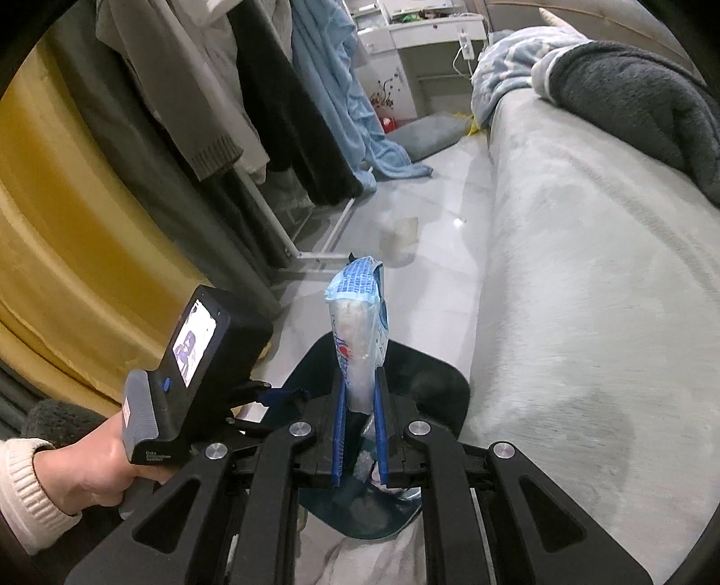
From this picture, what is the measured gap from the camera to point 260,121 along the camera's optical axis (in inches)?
17.01

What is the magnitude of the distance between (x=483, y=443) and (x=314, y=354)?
0.268 m

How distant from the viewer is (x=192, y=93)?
0.281m

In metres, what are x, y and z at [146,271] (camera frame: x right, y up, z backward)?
(-0.415, 0.062, -0.421)

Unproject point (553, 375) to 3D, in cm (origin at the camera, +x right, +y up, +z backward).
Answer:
(10.1, -3.8, -11.5)

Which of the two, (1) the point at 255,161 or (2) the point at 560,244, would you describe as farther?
(1) the point at 255,161

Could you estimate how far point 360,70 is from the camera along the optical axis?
1.111m

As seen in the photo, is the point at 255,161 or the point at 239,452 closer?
the point at 239,452

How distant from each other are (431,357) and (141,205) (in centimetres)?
60.0

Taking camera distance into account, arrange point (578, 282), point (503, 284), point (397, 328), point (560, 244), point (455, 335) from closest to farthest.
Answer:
point (578, 282)
point (560, 244)
point (503, 284)
point (455, 335)
point (397, 328)

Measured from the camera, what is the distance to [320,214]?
107.7 cm

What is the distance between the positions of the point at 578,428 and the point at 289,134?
1.842 feet

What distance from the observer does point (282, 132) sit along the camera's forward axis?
43.8 cm

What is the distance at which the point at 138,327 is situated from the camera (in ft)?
1.482

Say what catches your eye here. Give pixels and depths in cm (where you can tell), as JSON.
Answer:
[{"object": "dark blanket", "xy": [639, 94]}, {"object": "bin", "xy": [432, 378], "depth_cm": 29.3}, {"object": "grey bed", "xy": [585, 270], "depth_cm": 13.3}, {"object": "yellow curtain", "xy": [67, 252]}, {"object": "blue-and-white snack bag", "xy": [360, 324], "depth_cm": 9.6}]

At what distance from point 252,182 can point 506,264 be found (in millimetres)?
654

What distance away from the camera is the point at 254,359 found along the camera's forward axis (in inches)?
5.48

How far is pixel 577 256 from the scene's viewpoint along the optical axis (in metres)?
0.142
